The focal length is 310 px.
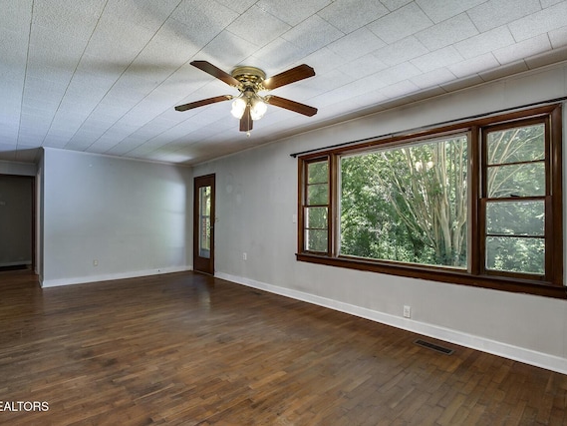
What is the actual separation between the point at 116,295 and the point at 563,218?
216 inches

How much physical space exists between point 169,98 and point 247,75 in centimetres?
105

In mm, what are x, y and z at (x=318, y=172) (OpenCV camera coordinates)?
(503, -596, 4555)

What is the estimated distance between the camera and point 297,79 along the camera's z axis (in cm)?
225

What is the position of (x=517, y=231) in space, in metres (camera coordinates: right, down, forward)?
(2.09, 0.17, 2.83)

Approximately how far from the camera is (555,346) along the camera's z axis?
2.55m

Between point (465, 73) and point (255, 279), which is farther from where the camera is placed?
point (255, 279)

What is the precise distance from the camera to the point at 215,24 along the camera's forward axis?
1.95 meters

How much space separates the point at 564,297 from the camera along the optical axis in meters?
2.51

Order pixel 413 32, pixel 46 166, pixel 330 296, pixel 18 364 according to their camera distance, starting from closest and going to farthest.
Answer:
1. pixel 413 32
2. pixel 18 364
3. pixel 330 296
4. pixel 46 166

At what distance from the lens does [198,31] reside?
6.63 ft

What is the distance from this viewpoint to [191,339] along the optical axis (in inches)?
122

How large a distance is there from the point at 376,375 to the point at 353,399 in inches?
16.0

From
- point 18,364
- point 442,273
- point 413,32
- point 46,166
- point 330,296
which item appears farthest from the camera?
point 46,166

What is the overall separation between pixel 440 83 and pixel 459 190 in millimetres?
1087

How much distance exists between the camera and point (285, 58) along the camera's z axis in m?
2.38

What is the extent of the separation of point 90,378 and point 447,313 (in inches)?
126

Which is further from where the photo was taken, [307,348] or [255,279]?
[255,279]

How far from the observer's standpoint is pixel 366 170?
4.09 m

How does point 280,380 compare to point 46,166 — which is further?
point 46,166

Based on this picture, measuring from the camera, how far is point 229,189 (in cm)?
608

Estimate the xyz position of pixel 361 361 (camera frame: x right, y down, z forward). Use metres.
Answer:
(0.66, 1.26, 2.67)

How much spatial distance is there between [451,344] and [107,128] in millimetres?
4863
